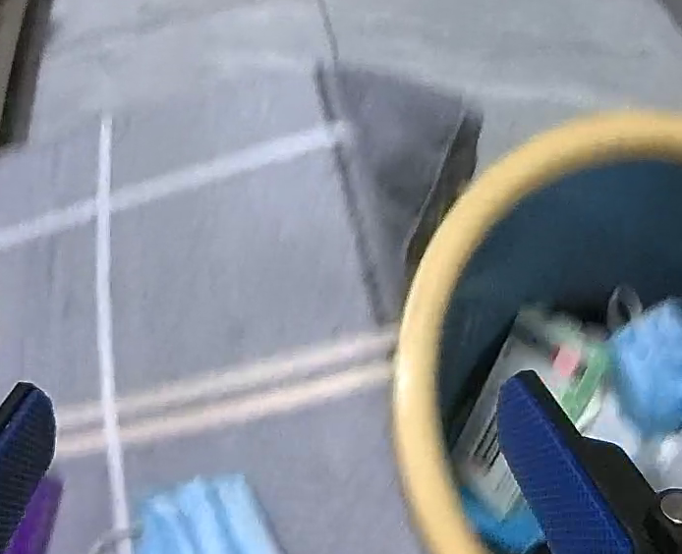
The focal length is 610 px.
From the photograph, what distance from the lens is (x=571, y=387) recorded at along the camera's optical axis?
0.362 metres

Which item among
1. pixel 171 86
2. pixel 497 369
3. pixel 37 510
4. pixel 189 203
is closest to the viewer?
pixel 37 510

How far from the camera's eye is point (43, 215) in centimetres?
32.3

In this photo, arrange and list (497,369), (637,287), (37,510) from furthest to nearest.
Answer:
(497,369)
(637,287)
(37,510)

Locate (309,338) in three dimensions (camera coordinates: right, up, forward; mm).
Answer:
(-14, -28, 275)

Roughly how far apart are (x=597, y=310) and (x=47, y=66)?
2.409ft

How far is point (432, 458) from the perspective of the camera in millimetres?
216

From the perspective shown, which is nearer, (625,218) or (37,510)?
(37,510)

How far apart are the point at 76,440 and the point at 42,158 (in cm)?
18.2

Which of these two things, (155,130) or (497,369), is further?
(497,369)

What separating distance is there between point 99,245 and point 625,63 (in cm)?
60.5

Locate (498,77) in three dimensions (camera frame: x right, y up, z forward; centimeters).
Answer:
(17.8, 21.7, 62.9)

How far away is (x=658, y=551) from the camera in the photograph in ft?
0.228

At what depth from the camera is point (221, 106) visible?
339mm

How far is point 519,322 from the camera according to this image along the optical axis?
40.0cm

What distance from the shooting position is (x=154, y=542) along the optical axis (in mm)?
225

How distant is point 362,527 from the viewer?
0.236 metres

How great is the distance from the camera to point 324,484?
0.808 ft

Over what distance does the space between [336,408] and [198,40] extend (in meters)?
0.592

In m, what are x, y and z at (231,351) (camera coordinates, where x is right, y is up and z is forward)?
(-0.050, -0.035, 0.277)

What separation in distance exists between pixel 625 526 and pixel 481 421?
353mm

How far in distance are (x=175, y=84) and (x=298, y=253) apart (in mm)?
471

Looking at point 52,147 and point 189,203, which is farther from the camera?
point 52,147
